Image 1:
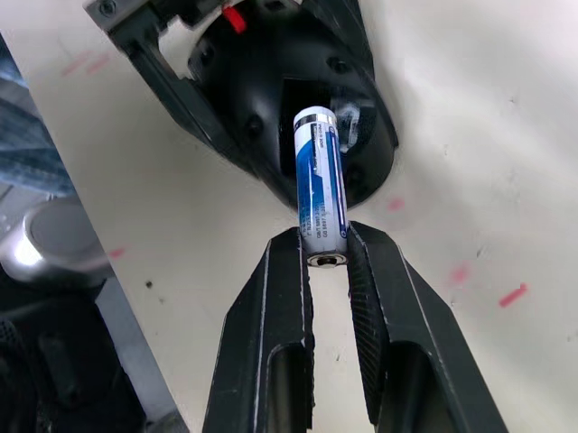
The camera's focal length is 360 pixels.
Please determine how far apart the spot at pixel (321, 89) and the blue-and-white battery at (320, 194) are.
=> 5.7 centimeters
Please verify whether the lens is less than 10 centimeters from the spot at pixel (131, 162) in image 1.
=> no
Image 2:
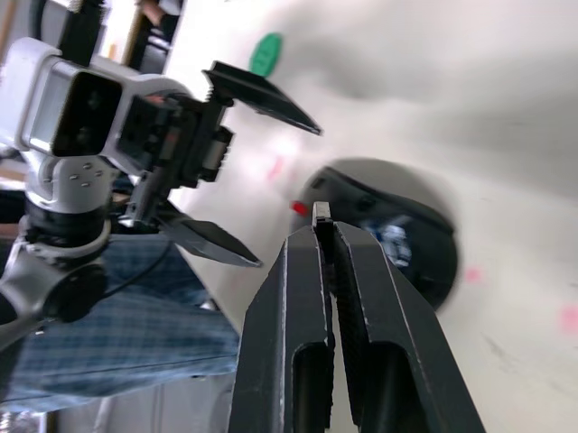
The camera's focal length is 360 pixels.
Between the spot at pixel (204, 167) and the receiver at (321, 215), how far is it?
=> 14.8 centimeters
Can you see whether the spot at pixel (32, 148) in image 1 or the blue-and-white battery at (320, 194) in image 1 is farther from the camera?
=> the spot at pixel (32, 148) in image 1
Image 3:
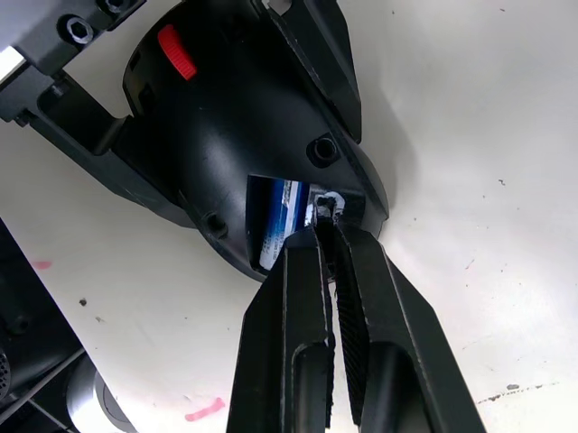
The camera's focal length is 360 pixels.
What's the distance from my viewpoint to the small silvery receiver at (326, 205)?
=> 11.4 centimeters
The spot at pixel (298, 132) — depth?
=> 10.6 centimeters
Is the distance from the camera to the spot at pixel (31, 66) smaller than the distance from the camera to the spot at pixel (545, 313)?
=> yes
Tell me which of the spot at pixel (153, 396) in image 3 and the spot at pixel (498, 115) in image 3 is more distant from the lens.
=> the spot at pixel (153, 396) in image 3
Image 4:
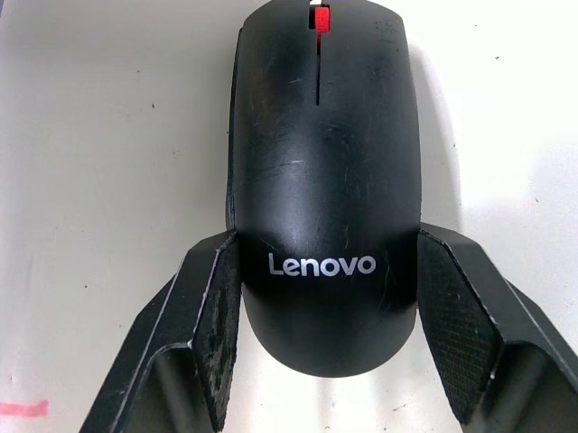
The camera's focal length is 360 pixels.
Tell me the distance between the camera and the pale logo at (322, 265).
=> 8.3 centimeters
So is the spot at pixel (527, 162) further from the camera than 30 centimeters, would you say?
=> no
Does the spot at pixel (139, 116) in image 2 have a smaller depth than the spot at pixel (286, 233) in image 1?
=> no
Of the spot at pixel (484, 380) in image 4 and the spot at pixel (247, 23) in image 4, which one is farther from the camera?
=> the spot at pixel (247, 23) in image 4
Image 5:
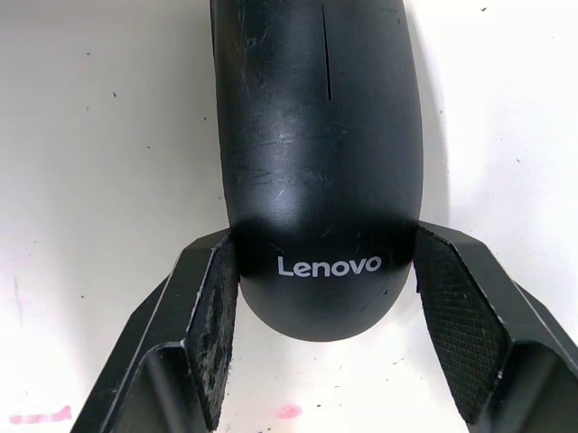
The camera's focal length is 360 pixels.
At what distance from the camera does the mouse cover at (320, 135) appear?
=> 8.2 centimeters
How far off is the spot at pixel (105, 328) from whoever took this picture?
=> 12.4 centimeters
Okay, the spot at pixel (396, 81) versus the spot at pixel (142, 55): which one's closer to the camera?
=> the spot at pixel (396, 81)
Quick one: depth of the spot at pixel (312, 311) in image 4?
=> 8.5 centimeters
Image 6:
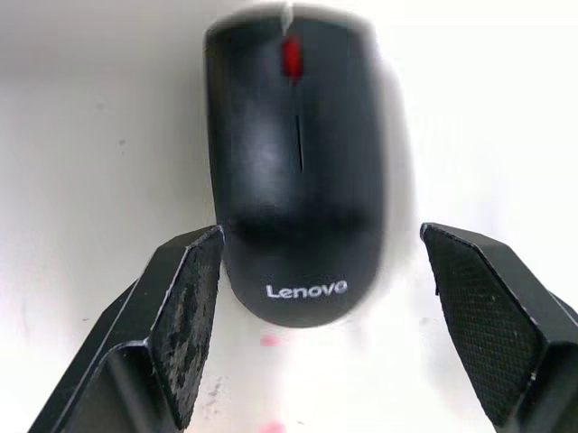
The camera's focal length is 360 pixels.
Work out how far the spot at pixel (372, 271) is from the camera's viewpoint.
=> 13.0 centimeters
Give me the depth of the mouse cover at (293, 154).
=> 10.9 centimeters
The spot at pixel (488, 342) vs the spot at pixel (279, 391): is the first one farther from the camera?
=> no
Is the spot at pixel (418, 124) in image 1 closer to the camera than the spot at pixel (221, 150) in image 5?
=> no
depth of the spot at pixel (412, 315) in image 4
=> 9.4 centimeters
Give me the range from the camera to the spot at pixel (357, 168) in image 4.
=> 8.7 centimeters
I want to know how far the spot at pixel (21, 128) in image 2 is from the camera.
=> 15.2 centimeters
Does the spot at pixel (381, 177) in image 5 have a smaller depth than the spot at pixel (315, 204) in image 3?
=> yes
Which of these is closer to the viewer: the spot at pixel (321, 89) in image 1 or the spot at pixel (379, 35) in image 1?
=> the spot at pixel (321, 89) in image 1
